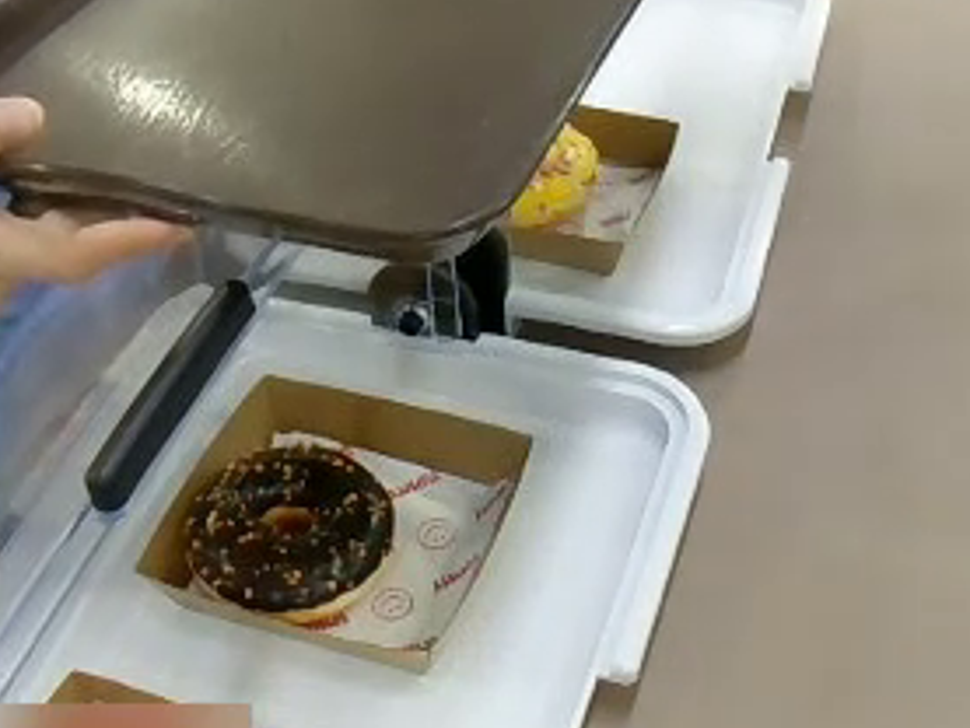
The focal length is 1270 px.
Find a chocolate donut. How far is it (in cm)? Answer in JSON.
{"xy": [292, 526], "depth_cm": 54.5}
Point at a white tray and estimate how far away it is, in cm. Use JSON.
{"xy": [712, 57], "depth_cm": 84.5}
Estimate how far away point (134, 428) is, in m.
0.349
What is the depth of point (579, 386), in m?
0.615
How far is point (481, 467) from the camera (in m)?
0.594
